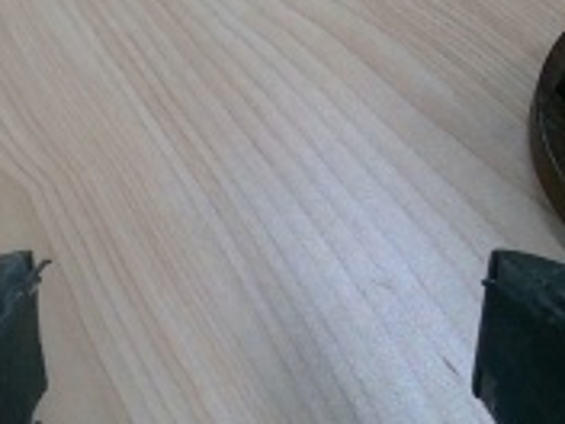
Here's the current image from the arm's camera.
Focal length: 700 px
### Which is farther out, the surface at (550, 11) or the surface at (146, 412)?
surface at (550, 11)

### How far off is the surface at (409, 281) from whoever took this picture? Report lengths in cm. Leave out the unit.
17.4

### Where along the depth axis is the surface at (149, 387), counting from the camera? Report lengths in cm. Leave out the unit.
16.4

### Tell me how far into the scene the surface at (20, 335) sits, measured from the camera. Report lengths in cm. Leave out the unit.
8.9

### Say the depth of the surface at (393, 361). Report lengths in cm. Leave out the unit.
16.3

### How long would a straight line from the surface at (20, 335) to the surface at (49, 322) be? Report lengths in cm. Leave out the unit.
9.2

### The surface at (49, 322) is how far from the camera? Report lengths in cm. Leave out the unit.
17.6

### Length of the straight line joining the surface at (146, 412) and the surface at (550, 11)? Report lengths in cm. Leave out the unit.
16.4

